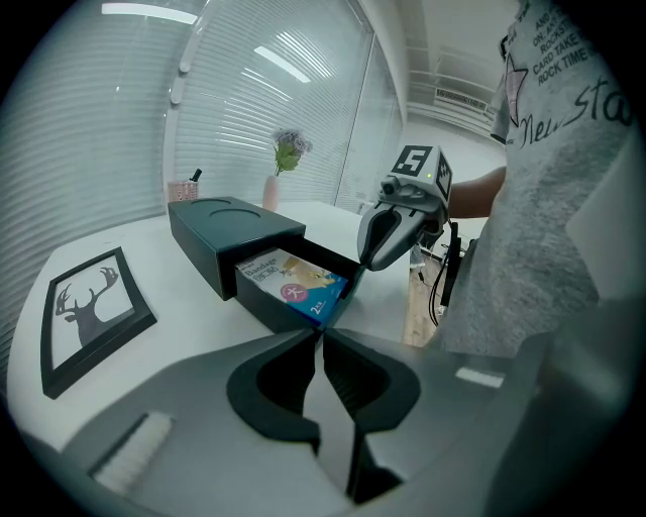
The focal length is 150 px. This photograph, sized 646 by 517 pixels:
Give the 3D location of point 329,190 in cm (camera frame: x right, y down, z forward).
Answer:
(6.9, -49.2, 106.8)

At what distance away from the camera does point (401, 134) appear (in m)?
2.399

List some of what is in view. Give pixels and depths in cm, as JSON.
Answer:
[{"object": "drawer", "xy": [265, 306], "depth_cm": 13.8}]

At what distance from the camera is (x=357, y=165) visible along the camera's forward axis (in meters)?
1.270

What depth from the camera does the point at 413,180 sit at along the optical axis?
6.96 inches

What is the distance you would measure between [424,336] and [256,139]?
5.655ft

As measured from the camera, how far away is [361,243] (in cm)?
21.9

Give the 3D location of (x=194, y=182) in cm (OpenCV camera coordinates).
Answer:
(-33.2, -19.7, 30.9)

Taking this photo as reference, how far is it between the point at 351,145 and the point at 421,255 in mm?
1957

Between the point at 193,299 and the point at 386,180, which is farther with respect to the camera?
the point at 386,180

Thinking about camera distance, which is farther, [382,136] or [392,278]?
[382,136]

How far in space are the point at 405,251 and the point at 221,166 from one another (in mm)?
595

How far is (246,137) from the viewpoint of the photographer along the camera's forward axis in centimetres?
44.2

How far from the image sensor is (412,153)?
18.0cm

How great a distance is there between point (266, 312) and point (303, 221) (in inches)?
16.04

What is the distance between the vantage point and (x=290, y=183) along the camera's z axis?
0.727m

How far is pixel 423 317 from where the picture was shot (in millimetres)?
1289
